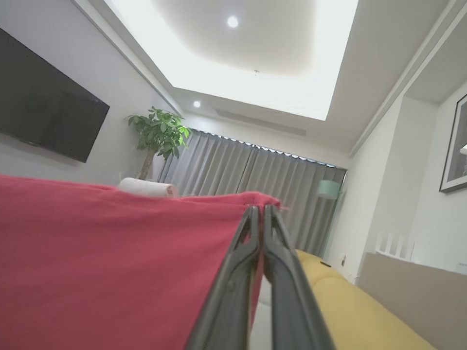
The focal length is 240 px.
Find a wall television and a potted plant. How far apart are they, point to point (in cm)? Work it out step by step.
Wall television: at (20, 97), depth ~ 182.9 cm
Potted plant: at (157, 136), depth ~ 320.2 cm
Offset across the image ~ 54.6 cm
Depth offset = 320.2 - 182.9 = 137.3 cm
Total distance = sqrt(offset across the image**2 + depth offset**2) = sqrt(54.6**2 + 137.3**2) = 147.8 cm
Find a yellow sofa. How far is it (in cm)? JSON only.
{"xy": [350, 311], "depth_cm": 80.8}
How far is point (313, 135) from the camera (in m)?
3.54
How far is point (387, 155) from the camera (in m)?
1.79
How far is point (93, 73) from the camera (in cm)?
244.2
